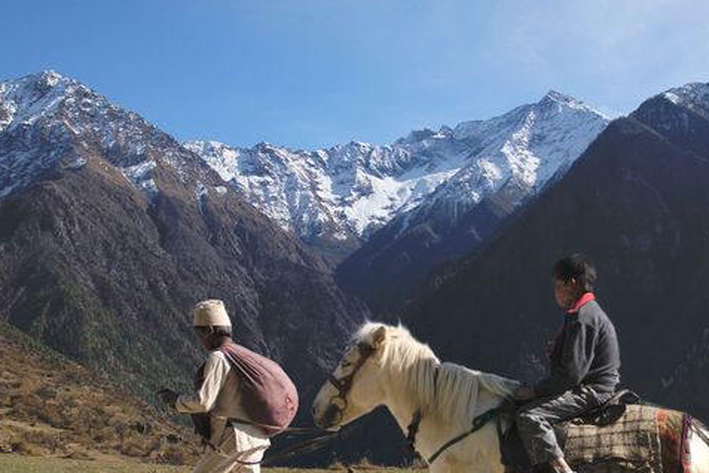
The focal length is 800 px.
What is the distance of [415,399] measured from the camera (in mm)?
7954

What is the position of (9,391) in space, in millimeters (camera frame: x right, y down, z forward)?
(-24294, 10962, 56542)

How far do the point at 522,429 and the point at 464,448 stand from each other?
63cm

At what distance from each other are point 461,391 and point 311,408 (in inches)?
62.1

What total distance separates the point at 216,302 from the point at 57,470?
24153 millimetres

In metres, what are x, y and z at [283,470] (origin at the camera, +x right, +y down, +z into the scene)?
(-2.65, 8.72, 29.88)

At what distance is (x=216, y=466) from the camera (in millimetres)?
7968

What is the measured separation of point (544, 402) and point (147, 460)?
46.4 meters

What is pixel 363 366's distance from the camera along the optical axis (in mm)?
8103

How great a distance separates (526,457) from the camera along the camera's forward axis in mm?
7055

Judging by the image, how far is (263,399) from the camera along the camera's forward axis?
8.09m

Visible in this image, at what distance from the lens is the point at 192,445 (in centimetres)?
6542

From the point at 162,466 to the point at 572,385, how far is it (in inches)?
1176

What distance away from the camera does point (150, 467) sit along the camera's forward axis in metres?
32.3

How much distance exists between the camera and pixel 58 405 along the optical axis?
187 ft

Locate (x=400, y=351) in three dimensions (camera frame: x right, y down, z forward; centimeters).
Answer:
(47, 117, 811)

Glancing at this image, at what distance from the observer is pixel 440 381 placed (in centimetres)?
787

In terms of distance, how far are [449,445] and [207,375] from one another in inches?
94.8
